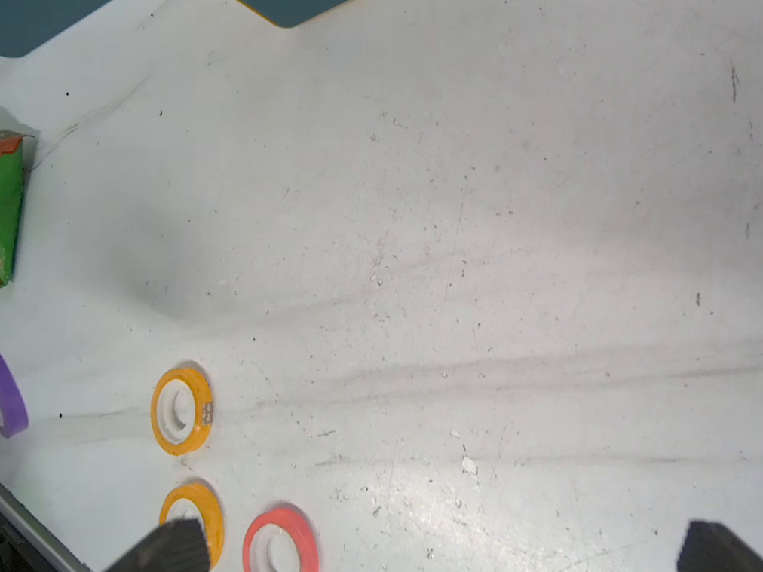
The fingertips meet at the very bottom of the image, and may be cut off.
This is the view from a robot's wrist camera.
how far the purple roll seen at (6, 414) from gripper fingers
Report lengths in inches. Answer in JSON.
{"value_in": 9.8}
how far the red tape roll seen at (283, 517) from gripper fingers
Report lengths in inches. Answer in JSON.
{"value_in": 9.6}
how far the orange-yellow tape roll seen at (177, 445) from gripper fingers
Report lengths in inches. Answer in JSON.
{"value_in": 12.6}
